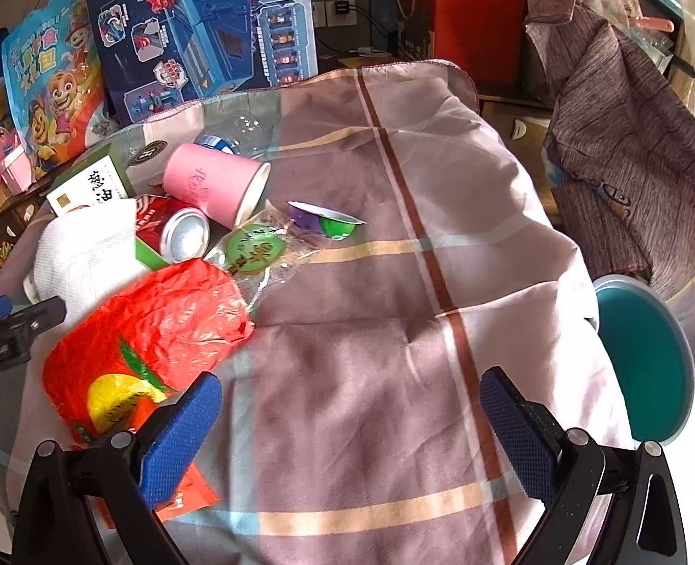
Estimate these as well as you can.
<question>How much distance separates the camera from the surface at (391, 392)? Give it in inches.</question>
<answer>7.3 inches.</answer>
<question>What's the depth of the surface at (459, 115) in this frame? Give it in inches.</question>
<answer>The camera is 13.5 inches from the surface at (459, 115).</answer>
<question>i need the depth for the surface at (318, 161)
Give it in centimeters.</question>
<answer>I'd say 35.9 centimeters.</answer>
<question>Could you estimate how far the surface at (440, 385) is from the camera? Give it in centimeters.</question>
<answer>Roughly 18.5 centimeters.</answer>
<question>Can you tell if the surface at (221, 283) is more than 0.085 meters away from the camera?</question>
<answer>Yes</answer>
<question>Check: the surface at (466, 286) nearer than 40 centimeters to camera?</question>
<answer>Yes</answer>
